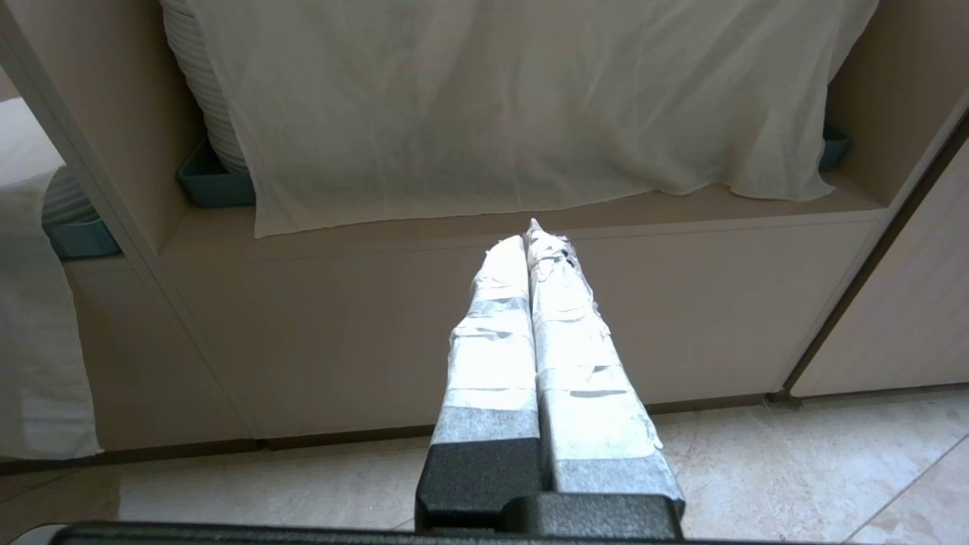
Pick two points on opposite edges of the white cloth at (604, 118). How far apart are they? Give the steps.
Physical size ≈ 62.1 cm
Edge pixels: (232, 118), (822, 118)
Apparent size = 822 - 232 = 590 px
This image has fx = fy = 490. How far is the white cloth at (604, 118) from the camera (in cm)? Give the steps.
Distance from the camera = focal length * physical size / apparent size = 490 * 62.1 / 590 = 51.6 cm
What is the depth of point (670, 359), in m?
0.675
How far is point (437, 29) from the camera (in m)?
0.459
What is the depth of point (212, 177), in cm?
53.4
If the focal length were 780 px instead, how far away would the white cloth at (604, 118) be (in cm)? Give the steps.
Distance from the camera = focal length * physical size / apparent size = 780 * 62.1 / 590 = 82.1 cm
